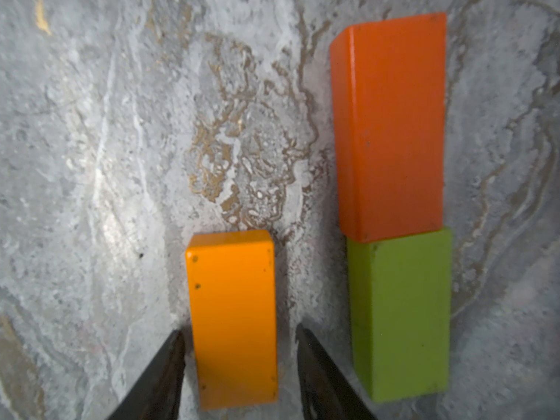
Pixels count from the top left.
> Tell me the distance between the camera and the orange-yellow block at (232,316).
0.080 m.
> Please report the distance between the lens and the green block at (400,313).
0.093 m.
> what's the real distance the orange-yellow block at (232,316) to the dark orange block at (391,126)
0.074 m.
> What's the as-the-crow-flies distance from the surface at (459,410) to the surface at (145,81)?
0.188 m.
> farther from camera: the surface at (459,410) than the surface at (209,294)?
Yes.
